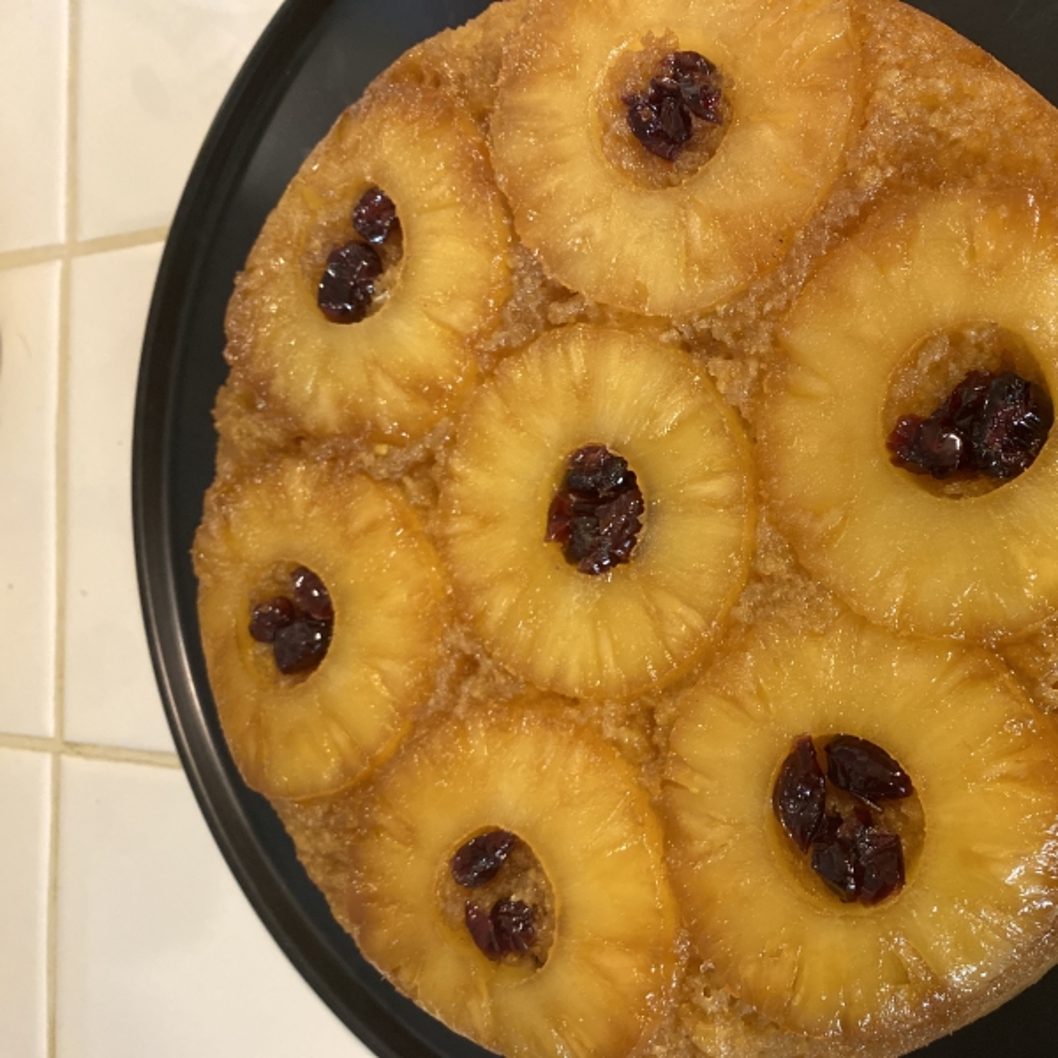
Input: Does the pineapple ring at (672,535) fit in 2 inches of space side to side?
[1] No
[2] Yes
Output: 1
Input: please estimate depth for the pineapple ring at (672,535)
[1] 8.4 inches
[2] 13.0 inches
Output: 2
